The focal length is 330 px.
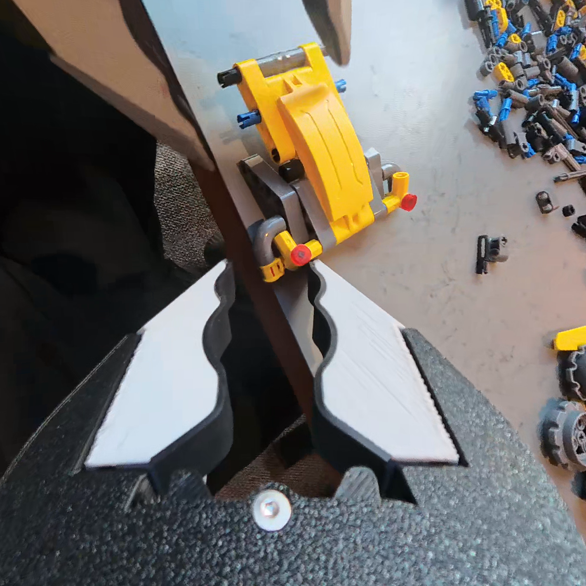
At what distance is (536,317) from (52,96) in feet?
1.283

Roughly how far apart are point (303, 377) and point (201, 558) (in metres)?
0.112

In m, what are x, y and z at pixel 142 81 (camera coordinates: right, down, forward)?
(-0.045, -0.062, 0.096)

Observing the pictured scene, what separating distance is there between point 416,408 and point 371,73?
18.3cm

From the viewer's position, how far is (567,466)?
0.654 feet

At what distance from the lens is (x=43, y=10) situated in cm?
7.6

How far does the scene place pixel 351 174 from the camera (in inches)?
5.36

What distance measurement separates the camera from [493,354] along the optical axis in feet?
0.650

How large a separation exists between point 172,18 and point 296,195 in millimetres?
95

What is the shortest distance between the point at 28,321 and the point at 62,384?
0.044m

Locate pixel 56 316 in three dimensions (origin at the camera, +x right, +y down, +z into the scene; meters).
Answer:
(-0.151, 0.015, 0.202)

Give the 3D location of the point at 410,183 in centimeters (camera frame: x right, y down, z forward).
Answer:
(6.4, -6.0, 18.8)

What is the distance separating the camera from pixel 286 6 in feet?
0.548

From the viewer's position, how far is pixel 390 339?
9.4cm

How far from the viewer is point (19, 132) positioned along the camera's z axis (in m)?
0.250

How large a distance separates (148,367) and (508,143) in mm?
246

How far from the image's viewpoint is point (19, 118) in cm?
24.6

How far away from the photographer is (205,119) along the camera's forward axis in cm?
14.2
